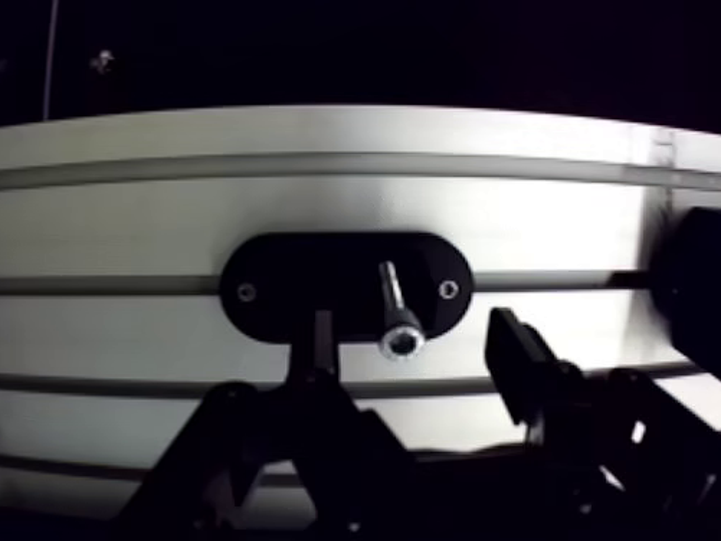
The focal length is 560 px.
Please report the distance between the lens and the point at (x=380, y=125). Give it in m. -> 0.218 metres
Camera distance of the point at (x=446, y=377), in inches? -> 9.8 inches
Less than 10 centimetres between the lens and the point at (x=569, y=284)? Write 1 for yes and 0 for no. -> 0
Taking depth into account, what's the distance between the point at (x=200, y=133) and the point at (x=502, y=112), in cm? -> 12.5 centimetres
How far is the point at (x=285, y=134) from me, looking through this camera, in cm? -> 21.5 centimetres
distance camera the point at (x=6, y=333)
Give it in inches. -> 8.8 inches
